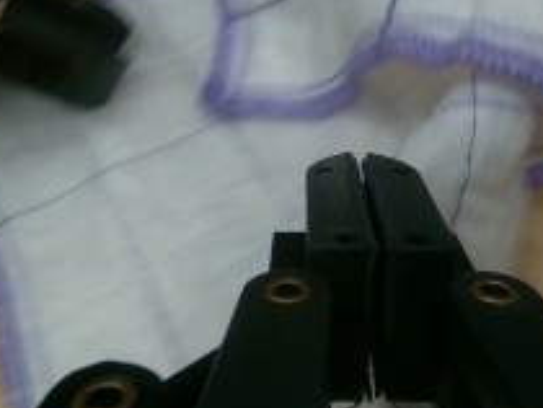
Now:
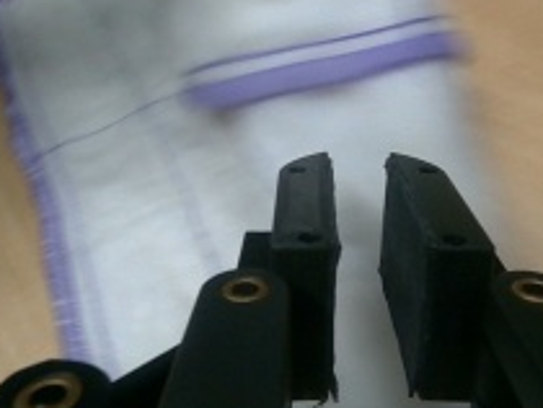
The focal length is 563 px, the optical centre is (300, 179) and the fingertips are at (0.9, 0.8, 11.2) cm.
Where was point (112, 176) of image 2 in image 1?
[68, 250]
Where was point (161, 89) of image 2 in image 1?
[115, 154]
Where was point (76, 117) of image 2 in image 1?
[26, 187]
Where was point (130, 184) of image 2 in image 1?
[86, 260]
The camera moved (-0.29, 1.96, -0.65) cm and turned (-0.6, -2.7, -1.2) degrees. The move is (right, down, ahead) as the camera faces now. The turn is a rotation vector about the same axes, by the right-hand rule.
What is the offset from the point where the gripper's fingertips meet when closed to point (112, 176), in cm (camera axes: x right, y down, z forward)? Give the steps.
Same point in image 1: (68, 250)
Lens distortion: small
Without the rotation = (68, 250) rotated by (0.6, 2.7, 1.2) degrees = (97, 238)
Shift in y = 238 - 176 = 62 px
Pixels from centre = 238 - 179 = 59 px
Depth = (focal length * move down - pixels from centre * move ahead) / shift = (563 * 1.96 - 59 * (-0.65)) / 62 = (1103.48 - (-38.35)) / 62 = 1141.83 / 62 = 18.4 cm
Right of the camera = (x - centre x) * depth / focal length = (112 - 300) * 18.4 / 563 = -6.1 cm
Down from the camera = (y - centre y) * depth / focal length = (176 - 179) * 18.4 / 563 = -0.1 cm
Offset = (right, down, depth) - fingertips = (-6.1, -0.1, 18.4) - (0.9, 0.8, 11.2) = (-7.0, -0.9, 7.2) cm
Between the fingers? no
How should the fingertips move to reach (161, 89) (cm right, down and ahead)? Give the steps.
Same point in image 1: (115, 154)
Lens distortion: small
Without the rotation = (115, 154) rotated by (0.6, 2.7, 1.2) degrees = (144, 145)
Shift in y = 145 - 89 = 56 px
Pixels from centre = 145 - 179 = -34 px
Depth = (focal length * move down - pixels from centre * move ahead) / shift = (563 * 1.96 - (-34) * (-0.65)) / 56 = (1103.48 - 22.1) / 56 = 1081.38 / 56 = 19.3 cm
Right of the camera = (x - centre x) * depth / focal length = (161 - 300) * 19.3 / 563 = -4.8 cm
Down from the camera = (y - centre y) * depth / focal length = (89 - 179) * 19.3 / 563 = -3.1 cm
Offset = (right, down, depth) - fingertips = (-4.8, -3.1, 19.3) - (0.9, 0.8, 11.2) = (-5.7, -3.9, 8.1) cm
Between the fingers? no
